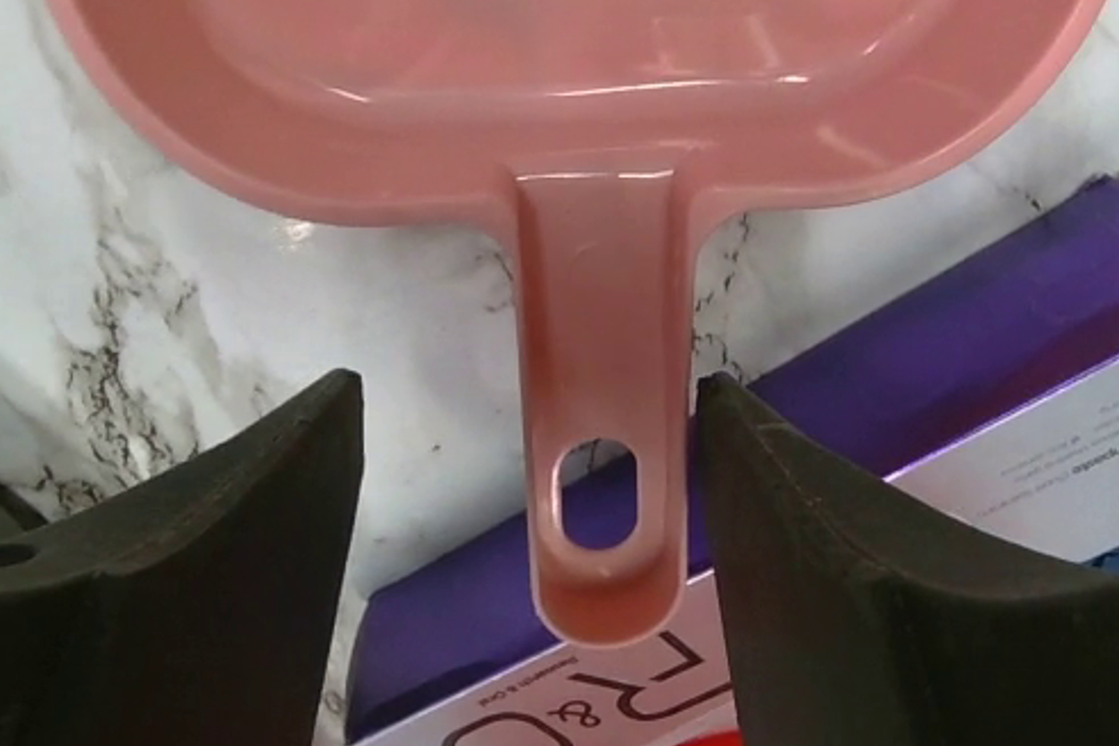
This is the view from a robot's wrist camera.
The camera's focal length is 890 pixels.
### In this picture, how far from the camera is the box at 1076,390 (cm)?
Roughly 14.1 cm.

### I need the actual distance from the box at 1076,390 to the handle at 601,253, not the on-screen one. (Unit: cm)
roughly 8.1 cm

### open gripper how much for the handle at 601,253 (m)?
Best guess: 0.025 m.

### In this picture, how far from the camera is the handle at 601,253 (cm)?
I'd estimate 12.7 cm.

